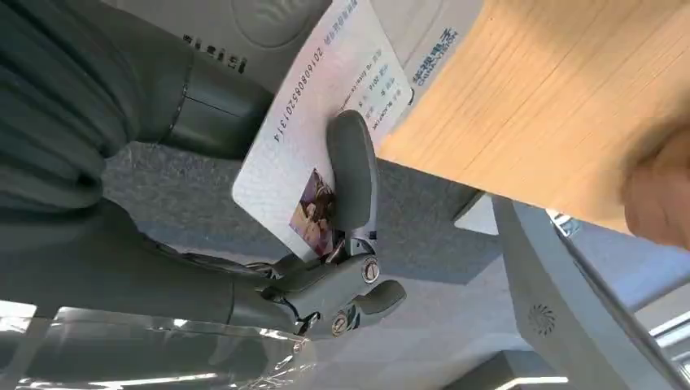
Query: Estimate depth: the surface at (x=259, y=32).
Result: 13.1 centimeters
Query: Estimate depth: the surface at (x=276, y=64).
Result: 14.1 centimeters
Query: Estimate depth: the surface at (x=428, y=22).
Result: 14.1 centimeters
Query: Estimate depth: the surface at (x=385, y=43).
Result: 13.8 centimeters
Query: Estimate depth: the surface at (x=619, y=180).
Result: 26.6 centimeters
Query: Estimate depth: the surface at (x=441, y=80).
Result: 17.3 centimeters
